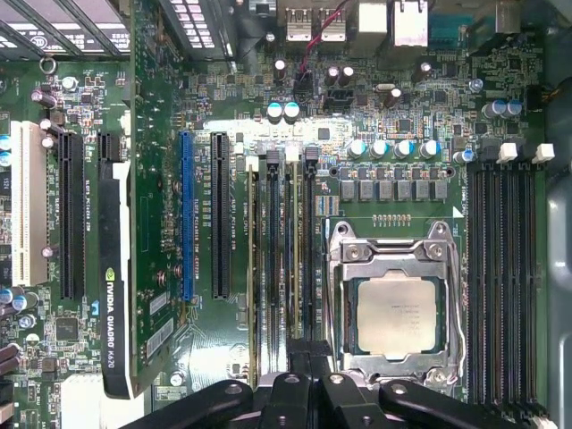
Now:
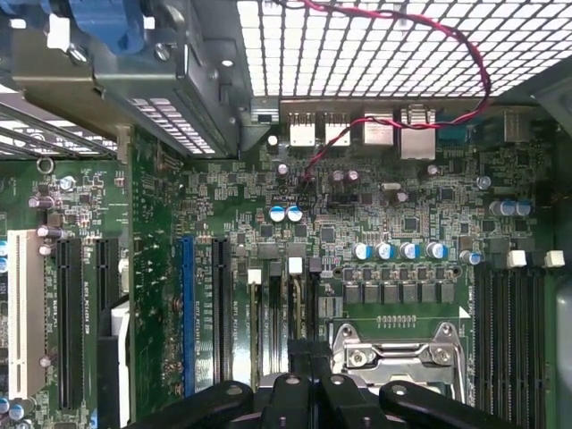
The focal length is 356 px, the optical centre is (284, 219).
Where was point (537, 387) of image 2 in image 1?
[528, 283]
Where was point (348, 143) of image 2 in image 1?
[343, 38]
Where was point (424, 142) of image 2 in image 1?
[416, 28]
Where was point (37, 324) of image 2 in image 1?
[39, 217]
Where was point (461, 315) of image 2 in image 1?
[455, 215]
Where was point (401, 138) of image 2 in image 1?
[395, 26]
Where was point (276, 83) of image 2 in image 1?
out of view
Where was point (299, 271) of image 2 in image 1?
[296, 160]
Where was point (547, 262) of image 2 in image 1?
[538, 156]
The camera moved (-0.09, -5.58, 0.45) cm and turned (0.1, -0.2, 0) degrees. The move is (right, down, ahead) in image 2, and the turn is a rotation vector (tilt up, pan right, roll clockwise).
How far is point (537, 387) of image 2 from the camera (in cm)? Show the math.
Match in image 1: (528, 283)
Lens distortion: small
Corrected for the turn = (528, 283) rotated by (-0.1, 0.2, 0) degrees = (530, 284)
Shift in y = 284 − 387 = -103 px
Pixels from centre = 284 − 219 = 65 px
Depth = (focal length × move down − pixels from centre × move ahead) ÷ shift = (356 × (-5.58) − 65 × 0.45) ÷ (-103) = (-1986.48 − 29.25) ÷ (-103) = -2015.73 ÷ (-103) = 19.6 cm
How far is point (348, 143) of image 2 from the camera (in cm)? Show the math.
Match in image 1: (343, 38)
Lens distortion: small
Corrected for the turn = (343, 38) rotated by (-0.1, 0.2, 0) degrees = (344, 39)
Shift in y = 39 − 143 = -104 px
Pixels from centre = 39 − 219 = -180 px
Depth = (focal length × move down − pixels from centre × move ahead) ÷ shift = (356 × (-5.58) − (-180) × 0.45) ÷ (-104) = (-1986.48 − (-81)) ÷ (-104) = -1905.48 ÷ (-104) = 18.3 cm
